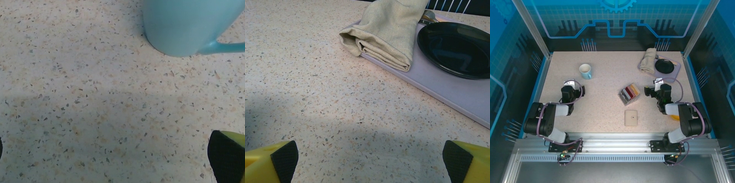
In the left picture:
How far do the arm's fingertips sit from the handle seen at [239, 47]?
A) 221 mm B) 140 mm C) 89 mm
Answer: B) 140 mm
